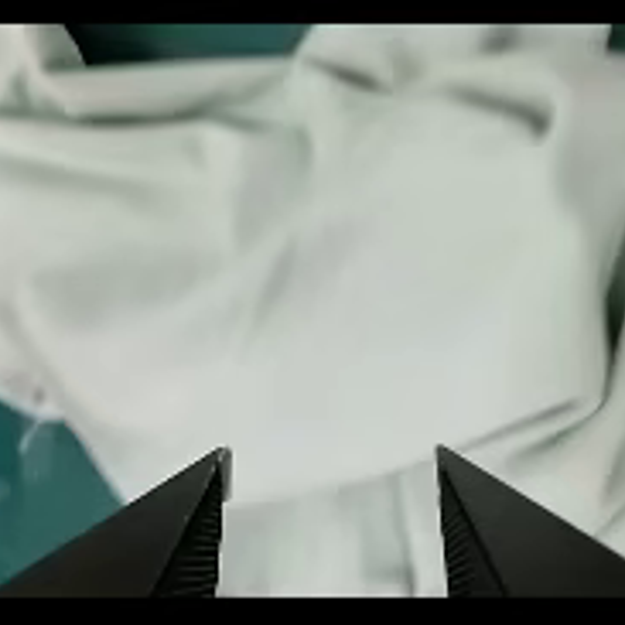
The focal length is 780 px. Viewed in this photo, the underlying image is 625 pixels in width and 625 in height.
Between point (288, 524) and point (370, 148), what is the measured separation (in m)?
0.178

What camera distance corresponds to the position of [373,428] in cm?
33.9

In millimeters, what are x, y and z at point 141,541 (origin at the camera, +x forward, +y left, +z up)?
(119, 27, -36)

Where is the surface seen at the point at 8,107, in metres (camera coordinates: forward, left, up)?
(0.365, 0.141, 0.095)

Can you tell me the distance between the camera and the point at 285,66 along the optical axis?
1.093 ft

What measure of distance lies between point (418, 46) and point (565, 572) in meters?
0.250

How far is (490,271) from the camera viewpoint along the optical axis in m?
0.315

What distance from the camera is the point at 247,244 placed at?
0.340 m

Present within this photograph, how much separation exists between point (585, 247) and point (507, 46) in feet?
0.268

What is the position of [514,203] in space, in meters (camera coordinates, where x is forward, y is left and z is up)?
(0.308, -0.078, 0.042)

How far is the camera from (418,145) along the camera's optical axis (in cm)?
31.8

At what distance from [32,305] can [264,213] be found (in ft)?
0.419

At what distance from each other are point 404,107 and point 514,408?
0.420 feet

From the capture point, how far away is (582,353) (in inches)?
12.01

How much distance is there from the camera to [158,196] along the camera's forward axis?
34.9cm

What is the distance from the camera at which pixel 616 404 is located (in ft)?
1.004

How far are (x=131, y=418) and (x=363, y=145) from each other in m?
0.171

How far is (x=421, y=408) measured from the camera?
0.331m
